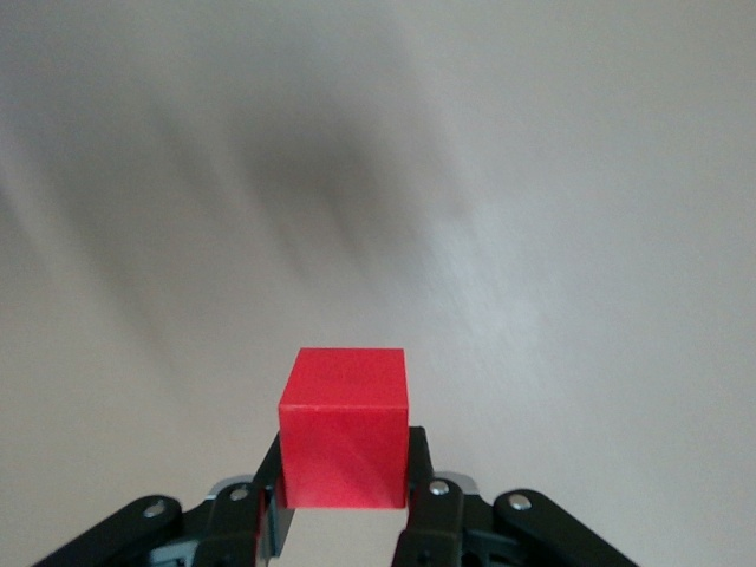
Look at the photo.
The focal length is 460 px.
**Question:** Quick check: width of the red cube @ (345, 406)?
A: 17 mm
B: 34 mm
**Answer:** B

